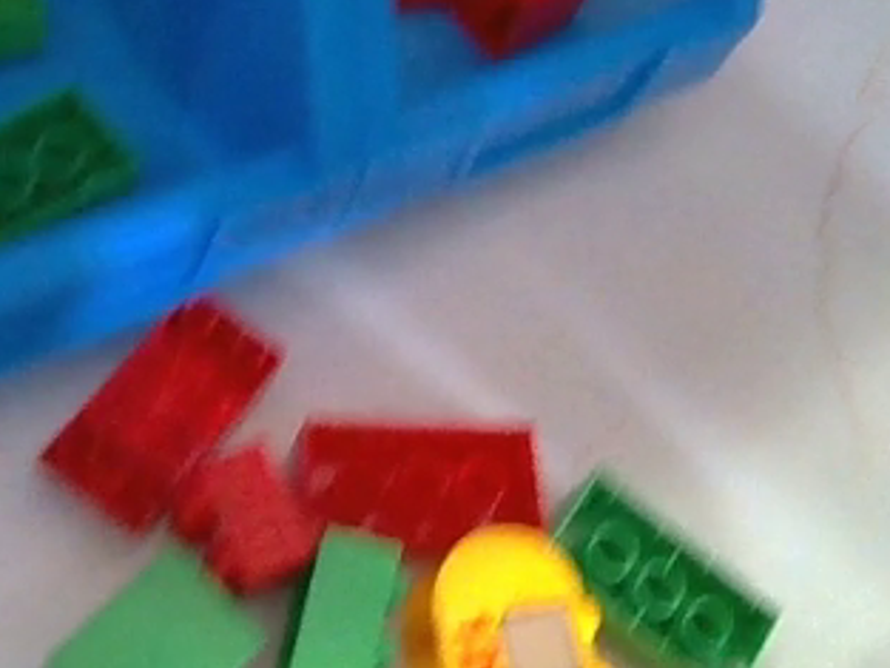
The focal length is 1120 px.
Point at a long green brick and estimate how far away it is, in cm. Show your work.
Position in the image: (339, 646)
Edges: (292, 627), (394, 649)
Apparent size = sqrt((394 - 292)^2 + (649 - 627)^2) = 104 px
Physical size: about 2.5 cm
Distance = focal length * physical size / apparent size = 1120 * 2.5 / 104 = 26.9 cm
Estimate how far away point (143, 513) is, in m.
0.27
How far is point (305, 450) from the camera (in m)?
0.29
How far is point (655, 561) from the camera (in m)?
0.30
